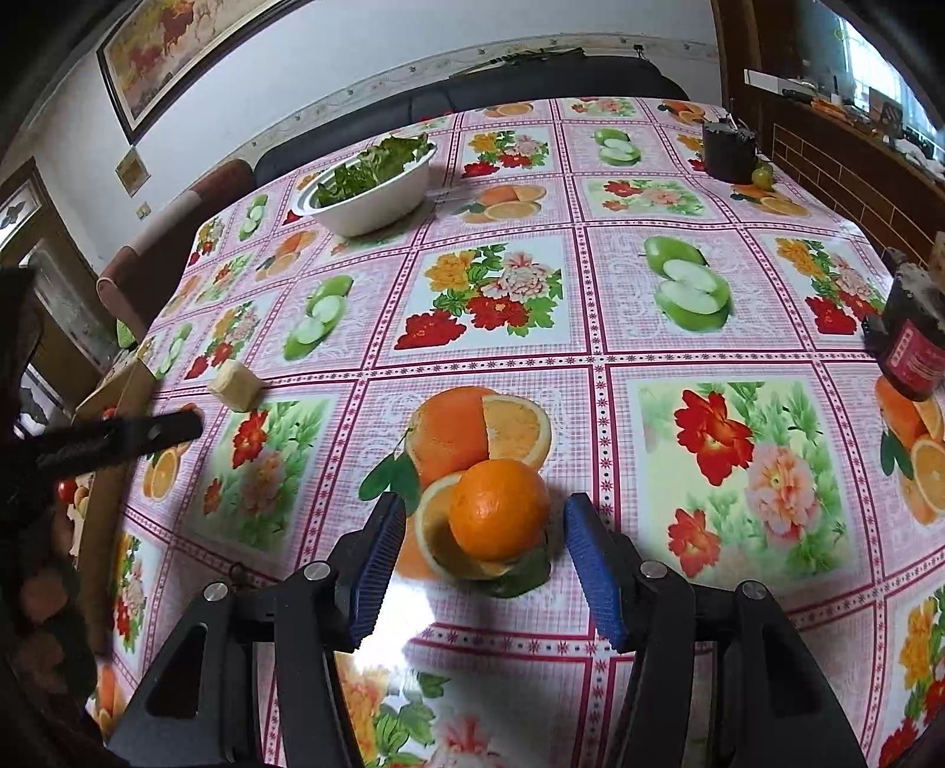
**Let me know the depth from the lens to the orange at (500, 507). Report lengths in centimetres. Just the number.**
10.3

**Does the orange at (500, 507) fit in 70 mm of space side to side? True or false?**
True.

